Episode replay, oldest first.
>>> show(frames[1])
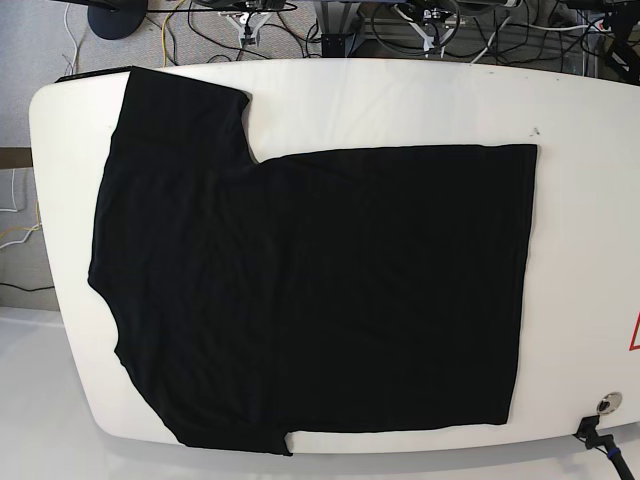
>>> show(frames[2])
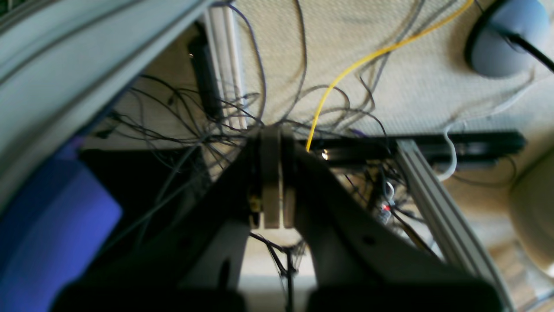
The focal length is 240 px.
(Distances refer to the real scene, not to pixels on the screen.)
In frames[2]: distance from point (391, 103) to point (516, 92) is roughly 29.4 cm
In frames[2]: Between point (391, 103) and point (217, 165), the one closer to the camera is point (391, 103).
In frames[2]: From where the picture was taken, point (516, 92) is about 54.6 cm away.
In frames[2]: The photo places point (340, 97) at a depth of 53.8 cm.
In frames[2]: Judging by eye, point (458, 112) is 58.0 cm from the camera.
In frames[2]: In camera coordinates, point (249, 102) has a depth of 53.4 cm.
